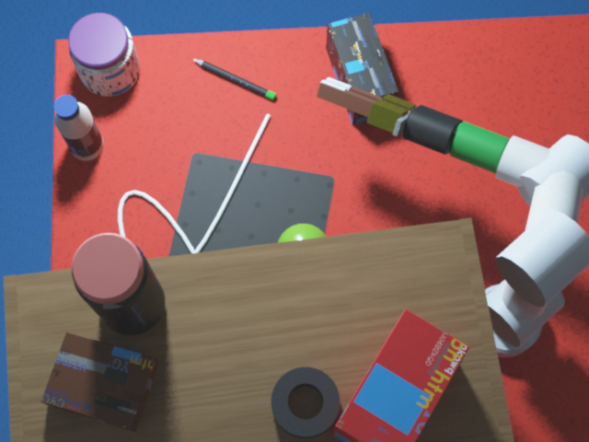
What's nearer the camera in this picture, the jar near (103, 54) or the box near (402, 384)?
the box
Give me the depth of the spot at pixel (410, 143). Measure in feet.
4.5 ft
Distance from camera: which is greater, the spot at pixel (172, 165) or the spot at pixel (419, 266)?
the spot at pixel (172, 165)
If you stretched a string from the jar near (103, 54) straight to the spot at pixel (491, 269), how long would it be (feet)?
1.9 ft
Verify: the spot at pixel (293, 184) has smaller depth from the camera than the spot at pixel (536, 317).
no
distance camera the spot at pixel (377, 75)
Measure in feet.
4.3 ft
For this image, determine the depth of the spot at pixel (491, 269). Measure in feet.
4.3 ft
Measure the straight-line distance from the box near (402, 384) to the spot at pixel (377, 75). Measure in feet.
1.9 ft
